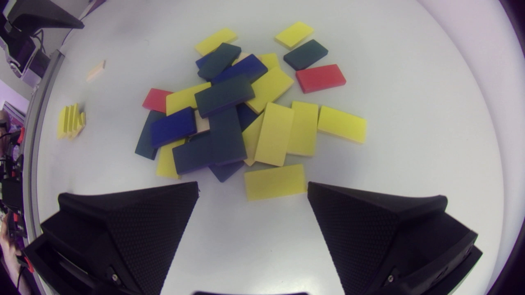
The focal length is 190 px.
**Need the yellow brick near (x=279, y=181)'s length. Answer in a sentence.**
It measures roughly 0.042 meters.

